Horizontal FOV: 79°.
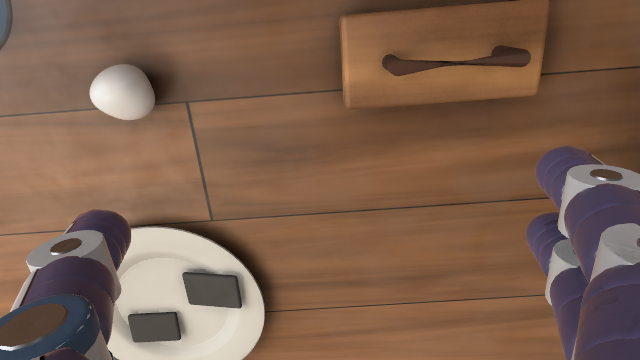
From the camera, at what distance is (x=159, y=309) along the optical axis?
1.163 ft

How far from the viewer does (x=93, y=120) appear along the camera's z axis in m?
0.29

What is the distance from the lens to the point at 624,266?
6.4 cm

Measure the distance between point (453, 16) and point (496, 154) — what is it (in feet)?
0.38

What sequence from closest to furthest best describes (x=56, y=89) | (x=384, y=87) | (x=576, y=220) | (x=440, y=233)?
(x=576, y=220) < (x=384, y=87) < (x=56, y=89) < (x=440, y=233)

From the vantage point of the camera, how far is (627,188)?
8.8 cm

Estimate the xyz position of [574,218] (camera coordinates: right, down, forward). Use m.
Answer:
(0.058, 0.009, 0.088)

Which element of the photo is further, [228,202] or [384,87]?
[228,202]

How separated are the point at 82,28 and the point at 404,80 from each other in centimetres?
22.2

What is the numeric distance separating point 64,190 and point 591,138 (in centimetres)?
41.7

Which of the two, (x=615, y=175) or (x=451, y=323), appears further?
(x=451, y=323)

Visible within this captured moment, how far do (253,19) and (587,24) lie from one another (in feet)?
0.75

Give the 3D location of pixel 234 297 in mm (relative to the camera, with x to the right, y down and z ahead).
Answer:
(-74, 101, 333)

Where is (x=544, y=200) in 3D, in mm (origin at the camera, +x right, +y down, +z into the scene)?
(184, 17, 316)

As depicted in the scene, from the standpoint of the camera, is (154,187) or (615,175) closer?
(615,175)

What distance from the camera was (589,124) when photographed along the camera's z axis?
29.1cm

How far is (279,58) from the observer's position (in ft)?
0.89

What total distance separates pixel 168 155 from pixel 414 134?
0.19 meters

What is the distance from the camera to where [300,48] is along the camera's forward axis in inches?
10.62

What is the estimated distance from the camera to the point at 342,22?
9.50 inches

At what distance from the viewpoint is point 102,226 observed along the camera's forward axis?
0.387 ft

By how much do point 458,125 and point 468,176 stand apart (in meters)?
0.04

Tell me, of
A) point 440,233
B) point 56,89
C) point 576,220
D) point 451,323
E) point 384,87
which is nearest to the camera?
point 576,220
